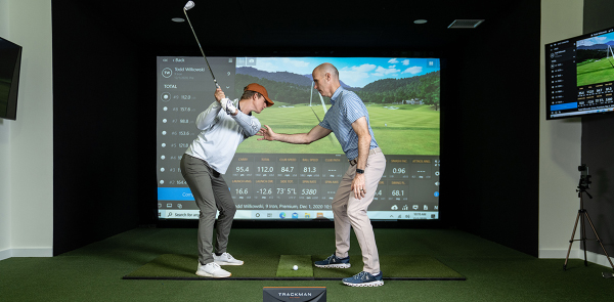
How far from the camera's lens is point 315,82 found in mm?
3127

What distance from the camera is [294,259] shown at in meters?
3.54

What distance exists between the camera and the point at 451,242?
4543 millimetres

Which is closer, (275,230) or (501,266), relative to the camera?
(501,266)

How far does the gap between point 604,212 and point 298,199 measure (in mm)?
3228

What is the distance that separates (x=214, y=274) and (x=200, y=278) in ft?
0.38

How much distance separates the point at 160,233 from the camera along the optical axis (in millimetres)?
4930

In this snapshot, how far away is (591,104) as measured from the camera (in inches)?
127

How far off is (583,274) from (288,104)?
366cm

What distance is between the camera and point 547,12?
12.2 ft

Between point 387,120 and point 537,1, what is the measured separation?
219 centimetres

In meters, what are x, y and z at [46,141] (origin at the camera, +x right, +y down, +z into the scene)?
(-2.38, -0.08, 3.68)

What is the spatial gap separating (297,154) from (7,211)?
310 centimetres

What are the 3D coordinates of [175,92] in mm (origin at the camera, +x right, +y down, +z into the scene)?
(-1725, -765, 5285)

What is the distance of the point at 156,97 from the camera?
5.34m

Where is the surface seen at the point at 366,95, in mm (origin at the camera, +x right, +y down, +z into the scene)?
(799, -737, 5375)

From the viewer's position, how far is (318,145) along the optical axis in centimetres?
532

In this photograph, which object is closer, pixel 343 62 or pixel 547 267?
pixel 547 267

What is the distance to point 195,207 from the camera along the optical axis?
5273mm

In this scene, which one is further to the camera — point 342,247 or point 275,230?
point 275,230

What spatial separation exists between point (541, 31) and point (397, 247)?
251cm
